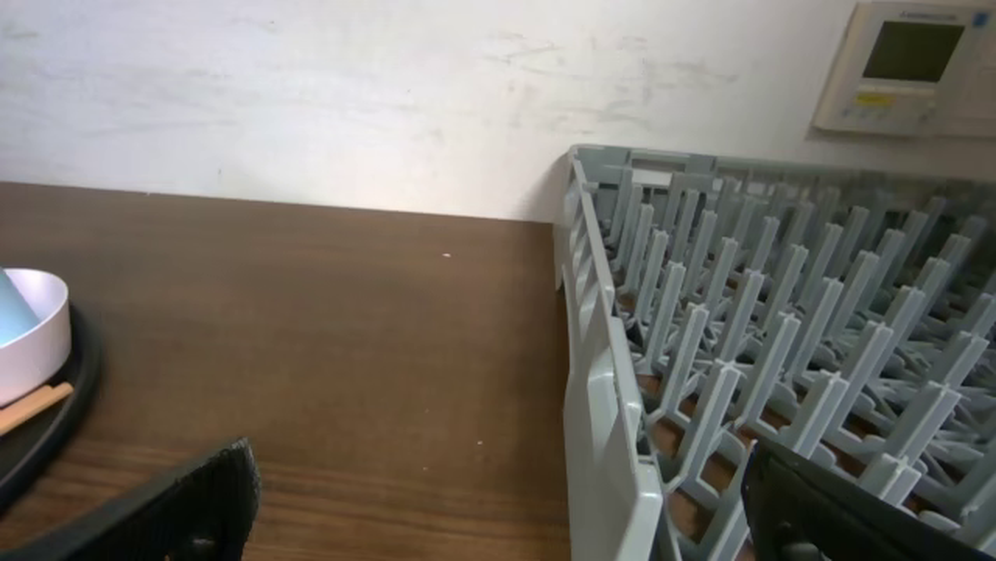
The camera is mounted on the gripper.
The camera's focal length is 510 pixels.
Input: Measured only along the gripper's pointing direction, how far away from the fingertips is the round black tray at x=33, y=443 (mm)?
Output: Roughly 150mm ahead of the tips.
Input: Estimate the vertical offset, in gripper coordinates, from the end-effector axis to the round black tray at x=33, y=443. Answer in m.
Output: Go 0.136m down.
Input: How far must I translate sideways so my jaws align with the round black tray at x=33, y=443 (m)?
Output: 0.267m to the left, more or less.
